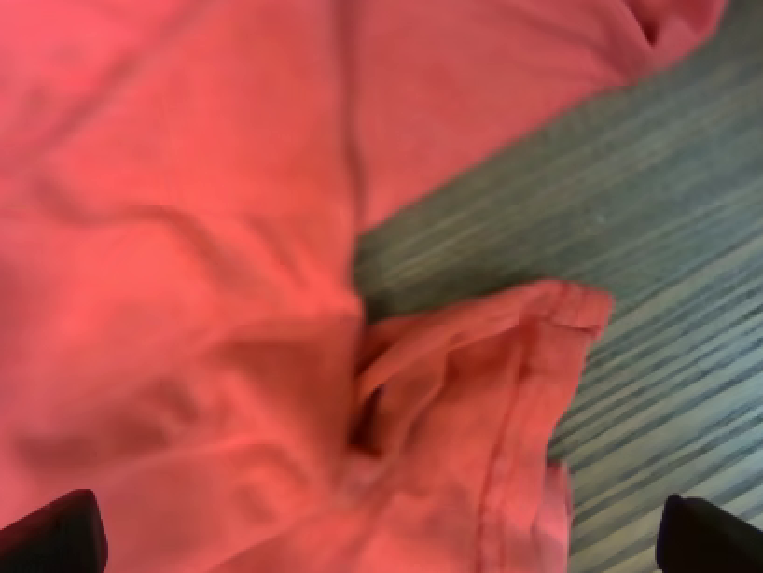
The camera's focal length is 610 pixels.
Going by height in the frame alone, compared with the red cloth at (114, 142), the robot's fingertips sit lower.
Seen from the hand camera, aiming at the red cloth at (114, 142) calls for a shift up.
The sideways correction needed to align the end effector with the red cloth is 8.0 cm to the left.
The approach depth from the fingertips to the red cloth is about 10.3 cm.
